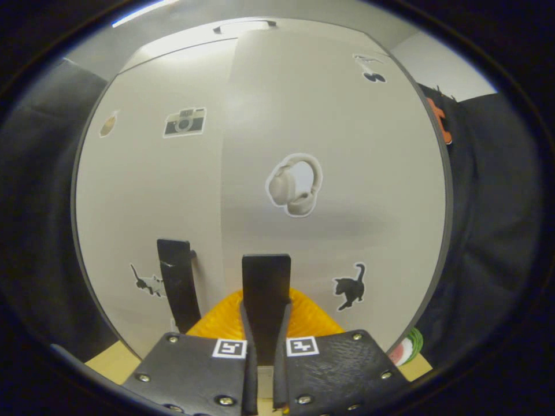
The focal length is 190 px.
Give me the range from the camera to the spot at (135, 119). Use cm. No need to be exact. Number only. 15
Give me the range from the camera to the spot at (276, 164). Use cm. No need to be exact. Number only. 15
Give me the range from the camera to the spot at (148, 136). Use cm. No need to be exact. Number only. 15
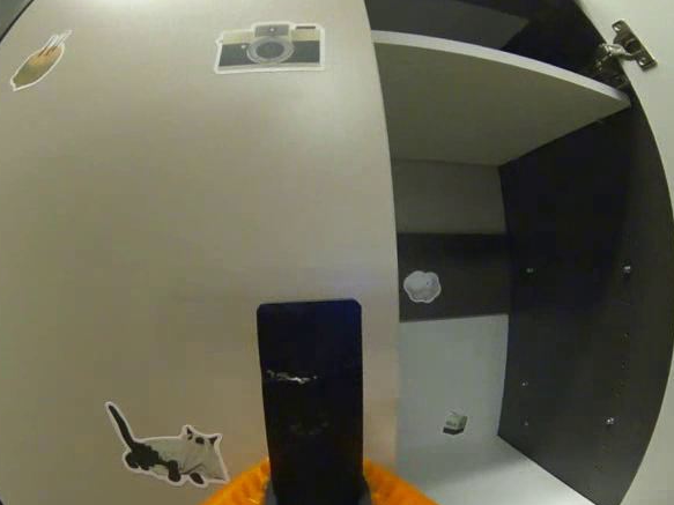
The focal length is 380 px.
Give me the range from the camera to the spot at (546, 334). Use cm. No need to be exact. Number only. 38
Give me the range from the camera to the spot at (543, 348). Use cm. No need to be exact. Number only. 38
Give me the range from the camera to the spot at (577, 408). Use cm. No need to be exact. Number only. 30
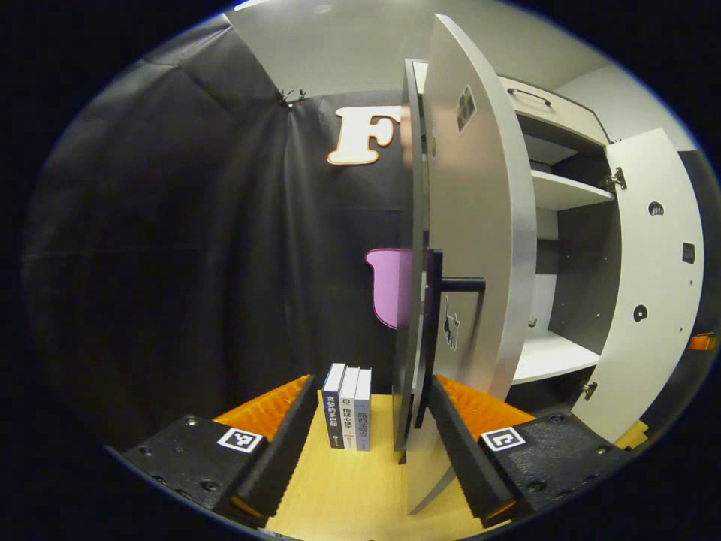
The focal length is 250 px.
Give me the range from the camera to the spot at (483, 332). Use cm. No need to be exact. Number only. 13
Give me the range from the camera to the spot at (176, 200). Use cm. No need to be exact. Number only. 35
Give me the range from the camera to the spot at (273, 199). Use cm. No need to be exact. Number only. 74
